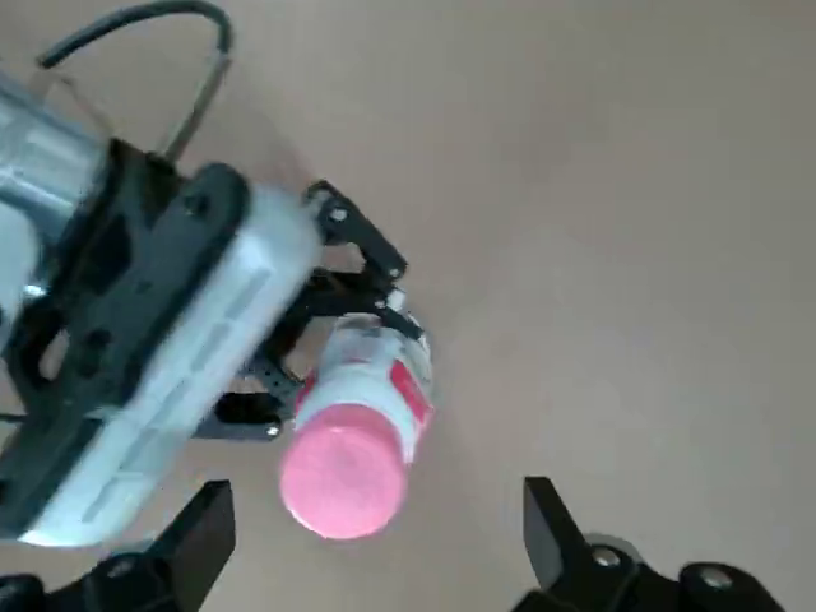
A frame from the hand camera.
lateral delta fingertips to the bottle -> 0.007m to the left
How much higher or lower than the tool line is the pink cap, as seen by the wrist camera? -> 0.006m up
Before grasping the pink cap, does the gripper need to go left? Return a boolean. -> true
